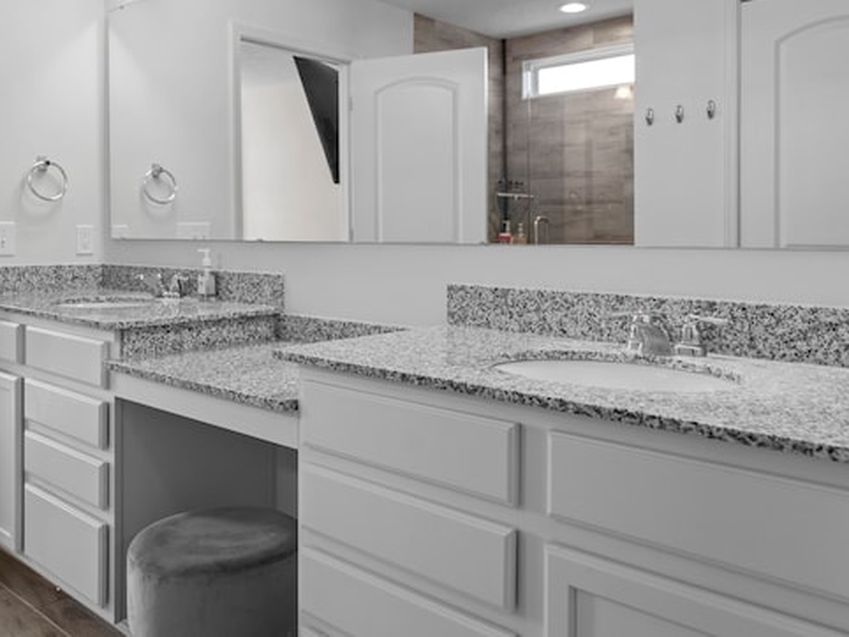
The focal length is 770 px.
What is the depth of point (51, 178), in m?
2.83
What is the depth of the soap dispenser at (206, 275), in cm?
254.3
